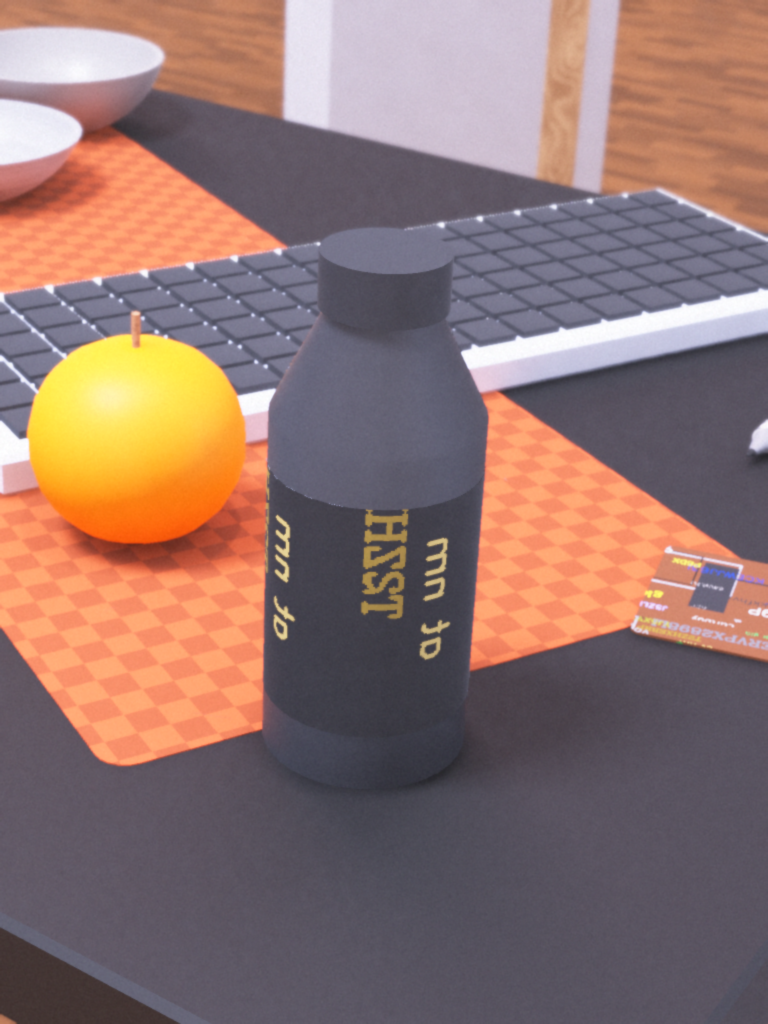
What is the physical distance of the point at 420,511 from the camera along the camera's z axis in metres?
0.417

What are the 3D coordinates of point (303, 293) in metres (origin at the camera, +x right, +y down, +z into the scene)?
(-0.030, -0.080, 0.691)

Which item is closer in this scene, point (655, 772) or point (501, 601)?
point (655, 772)

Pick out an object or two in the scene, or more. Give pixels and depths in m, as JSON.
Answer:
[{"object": "bottle", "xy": [373, 521], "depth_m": 0.416}]

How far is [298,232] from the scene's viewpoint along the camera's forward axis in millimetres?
802

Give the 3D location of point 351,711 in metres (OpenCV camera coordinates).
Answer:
(-0.008, 0.047, 0.439)

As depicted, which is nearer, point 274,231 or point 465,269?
point 465,269

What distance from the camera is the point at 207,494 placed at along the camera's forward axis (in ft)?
1.744

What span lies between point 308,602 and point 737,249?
38.8 cm

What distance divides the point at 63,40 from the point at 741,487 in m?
0.508

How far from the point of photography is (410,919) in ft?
1.341

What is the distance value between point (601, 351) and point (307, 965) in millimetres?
336

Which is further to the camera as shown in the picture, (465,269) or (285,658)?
(465,269)

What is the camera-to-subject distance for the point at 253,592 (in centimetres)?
53.0

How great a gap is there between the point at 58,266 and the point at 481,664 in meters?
0.326

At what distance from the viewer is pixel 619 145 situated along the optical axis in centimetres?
345.4

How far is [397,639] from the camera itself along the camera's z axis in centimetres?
43.1

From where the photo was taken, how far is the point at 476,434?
42.1cm
